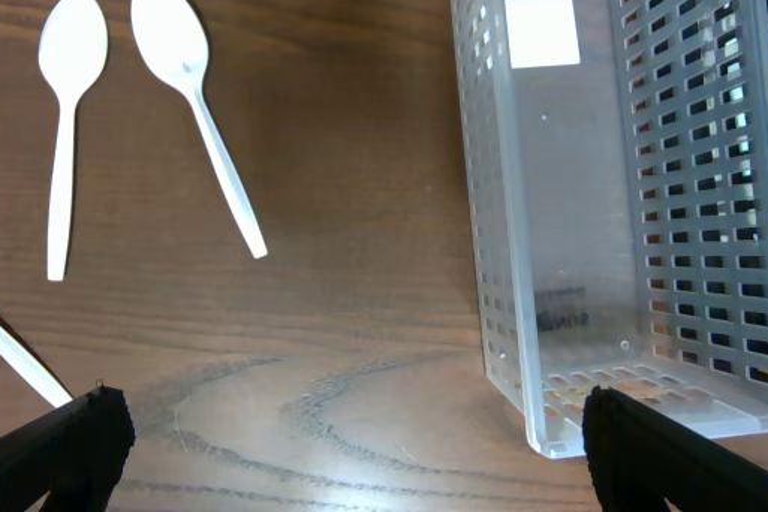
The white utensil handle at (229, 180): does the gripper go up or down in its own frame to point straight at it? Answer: Down.
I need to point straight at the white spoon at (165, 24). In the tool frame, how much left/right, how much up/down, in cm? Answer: 11.0 cm to the left, 6.3 cm up.
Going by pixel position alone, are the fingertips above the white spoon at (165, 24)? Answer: No.
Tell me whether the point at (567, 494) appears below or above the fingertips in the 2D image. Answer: Below.
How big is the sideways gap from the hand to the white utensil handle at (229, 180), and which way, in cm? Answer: 7.2 cm to the left.
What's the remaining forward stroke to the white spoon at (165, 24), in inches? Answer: Approx. 9.5 in.
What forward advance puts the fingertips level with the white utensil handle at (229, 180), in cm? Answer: Approx. 20.4 cm.
